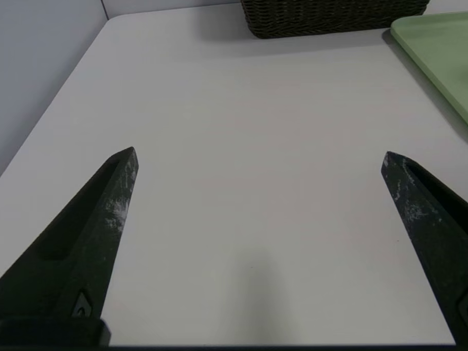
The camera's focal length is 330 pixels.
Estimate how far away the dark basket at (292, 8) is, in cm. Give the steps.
True size ~ 24.2 cm
Edge pixels: (244, 9), (424, 9)
Size in pixels = 424 - 244 = 180 px
Depth = focal length * true size / size in pixels = 330 * 24.2 / 180 = 44.4 cm
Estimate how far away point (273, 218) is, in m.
0.242
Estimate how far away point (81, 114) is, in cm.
36.8
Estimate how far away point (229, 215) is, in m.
0.247
